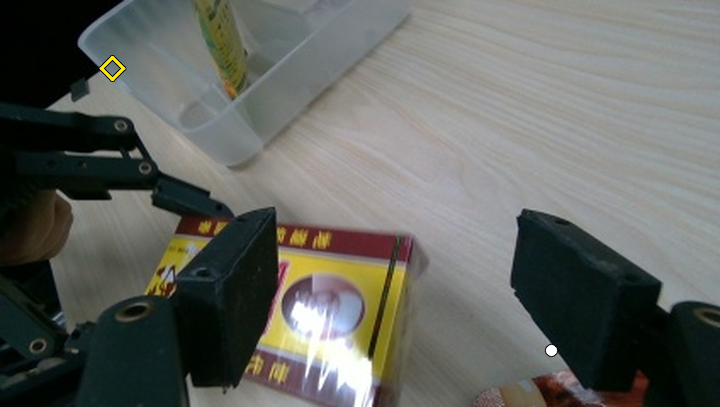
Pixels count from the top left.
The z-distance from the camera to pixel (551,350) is 155mm.
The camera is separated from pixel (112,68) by 283mm.
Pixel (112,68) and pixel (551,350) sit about 344mm from each other.
